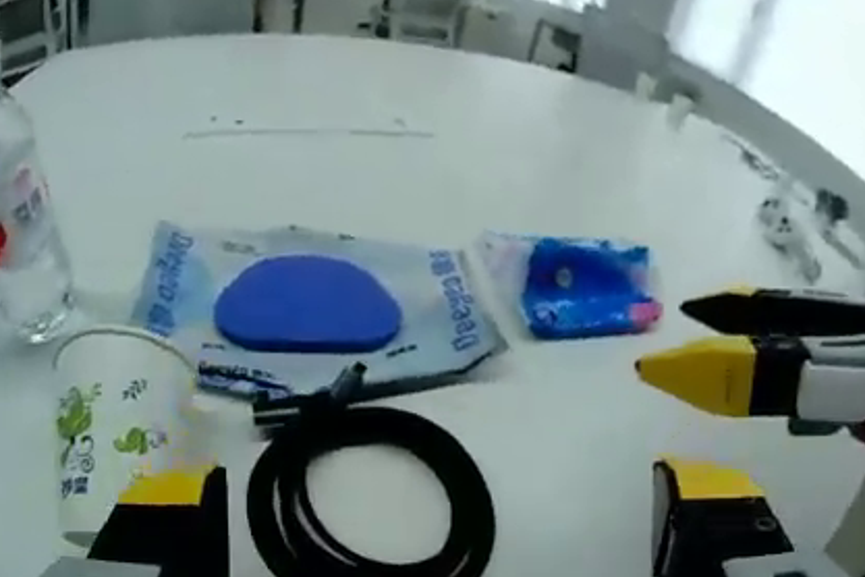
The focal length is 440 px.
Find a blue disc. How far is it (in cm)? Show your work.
Pixel: (289, 301)
Edge pixels: (216, 304), (397, 304)
Span in the image = 397 − 216 = 181 px
True span ≈ 10.9 cm
Depth = focal length × true span ÷ span in the image = 440 × 10.9 ÷ 181 = 26.5 cm
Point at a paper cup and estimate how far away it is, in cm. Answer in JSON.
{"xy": [123, 378], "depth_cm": 13.4}
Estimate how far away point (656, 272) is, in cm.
39.2
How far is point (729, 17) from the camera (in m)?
1.682
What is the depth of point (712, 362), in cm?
13.4
